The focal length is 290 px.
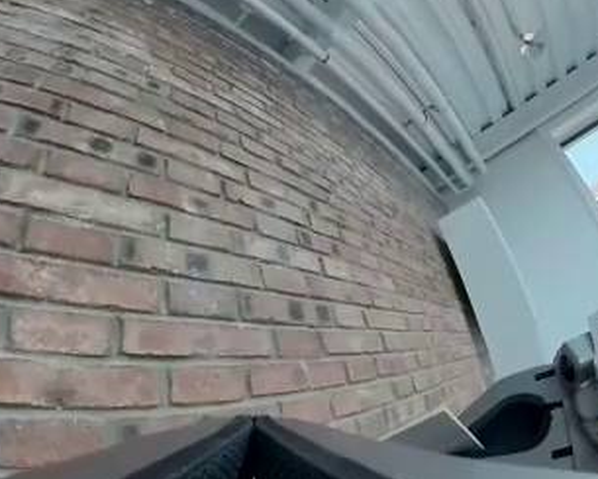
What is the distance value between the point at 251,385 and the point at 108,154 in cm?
41.6

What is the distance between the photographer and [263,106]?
887 mm

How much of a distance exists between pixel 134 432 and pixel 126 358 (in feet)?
0.28

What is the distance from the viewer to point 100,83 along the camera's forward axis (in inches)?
17.87

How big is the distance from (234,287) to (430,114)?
1.98 m

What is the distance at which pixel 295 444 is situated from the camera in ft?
0.26

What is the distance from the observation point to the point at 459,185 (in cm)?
252.2

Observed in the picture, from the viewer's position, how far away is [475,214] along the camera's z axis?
148.7 cm

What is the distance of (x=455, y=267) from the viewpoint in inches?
68.47

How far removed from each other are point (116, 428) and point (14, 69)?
57.9cm

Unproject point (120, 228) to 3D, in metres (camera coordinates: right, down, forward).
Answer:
(-0.239, -0.019, 0.355)

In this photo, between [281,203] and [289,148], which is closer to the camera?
[281,203]

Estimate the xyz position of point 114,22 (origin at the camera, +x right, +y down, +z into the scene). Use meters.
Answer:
(-0.443, -0.574, 0.585)

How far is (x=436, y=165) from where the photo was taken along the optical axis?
221.3 centimetres

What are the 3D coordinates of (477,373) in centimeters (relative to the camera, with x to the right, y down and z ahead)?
(85.5, 60.2, 122.8)

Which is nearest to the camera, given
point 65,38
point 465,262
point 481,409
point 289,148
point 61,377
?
point 481,409

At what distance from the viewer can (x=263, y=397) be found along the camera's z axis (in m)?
0.39

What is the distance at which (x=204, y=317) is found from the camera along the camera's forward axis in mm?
387

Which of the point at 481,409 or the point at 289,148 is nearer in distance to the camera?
the point at 481,409

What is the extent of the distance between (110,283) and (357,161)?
3.782 feet

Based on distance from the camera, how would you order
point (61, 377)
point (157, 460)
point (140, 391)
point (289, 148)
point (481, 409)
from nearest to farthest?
1. point (157, 460)
2. point (481, 409)
3. point (61, 377)
4. point (140, 391)
5. point (289, 148)

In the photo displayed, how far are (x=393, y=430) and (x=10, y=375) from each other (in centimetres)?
69.1

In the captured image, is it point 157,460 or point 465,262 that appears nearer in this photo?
point 157,460
